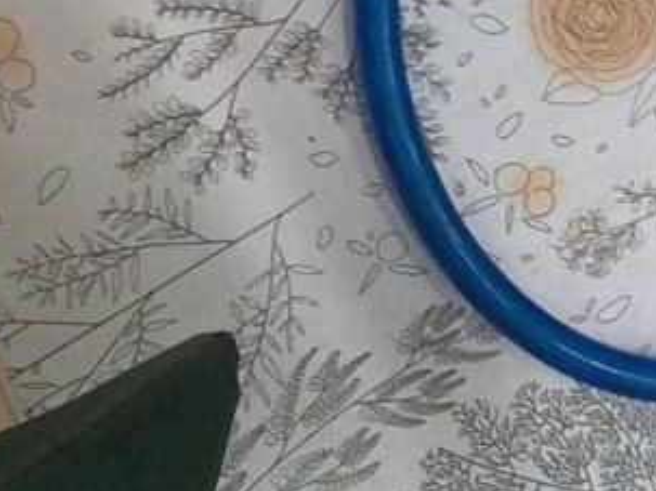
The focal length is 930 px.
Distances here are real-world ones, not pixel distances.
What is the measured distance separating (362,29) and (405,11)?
1.7cm

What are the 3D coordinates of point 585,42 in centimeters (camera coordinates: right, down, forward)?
(7.0, -5.5, 24.4)

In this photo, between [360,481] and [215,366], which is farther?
[360,481]

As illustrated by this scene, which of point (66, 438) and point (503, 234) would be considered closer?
point (66, 438)

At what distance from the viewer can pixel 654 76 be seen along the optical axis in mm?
242

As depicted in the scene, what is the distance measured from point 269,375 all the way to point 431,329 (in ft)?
0.144

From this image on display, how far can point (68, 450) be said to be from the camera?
10.2 cm

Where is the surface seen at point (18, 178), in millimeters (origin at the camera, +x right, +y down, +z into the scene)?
(-77, -17, 257)

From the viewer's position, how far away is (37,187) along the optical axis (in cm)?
25.6

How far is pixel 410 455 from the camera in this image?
0.821 feet

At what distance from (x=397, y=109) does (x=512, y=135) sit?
0.033 metres

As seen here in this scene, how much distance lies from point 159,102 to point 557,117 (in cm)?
10.4

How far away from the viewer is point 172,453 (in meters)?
0.128

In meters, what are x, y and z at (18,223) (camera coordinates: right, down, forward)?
(-0.077, -0.006, 0.257)

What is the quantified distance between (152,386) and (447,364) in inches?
5.41

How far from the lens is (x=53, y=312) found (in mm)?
257

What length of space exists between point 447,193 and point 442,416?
0.060 metres

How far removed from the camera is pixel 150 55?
25.3cm

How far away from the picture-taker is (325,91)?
0.250 meters

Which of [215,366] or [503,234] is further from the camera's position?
[503,234]

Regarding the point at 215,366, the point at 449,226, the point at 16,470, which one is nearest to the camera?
the point at 16,470

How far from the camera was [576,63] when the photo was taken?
244mm

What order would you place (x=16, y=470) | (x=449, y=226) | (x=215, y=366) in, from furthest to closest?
(x=449, y=226) > (x=215, y=366) > (x=16, y=470)
